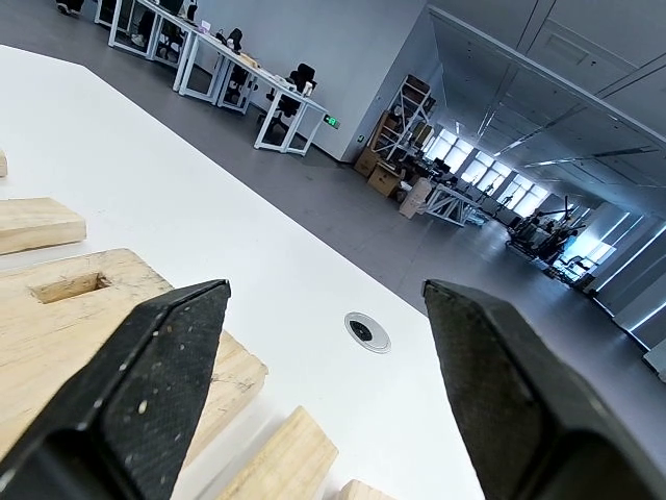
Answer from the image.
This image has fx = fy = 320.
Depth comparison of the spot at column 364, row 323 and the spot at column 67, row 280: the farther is the spot at column 364, row 323.
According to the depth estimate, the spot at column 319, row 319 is 32 centimetres from the camera.
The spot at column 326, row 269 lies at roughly 41 centimetres from the camera.
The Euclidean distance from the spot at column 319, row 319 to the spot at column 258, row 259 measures 10 centimetres.
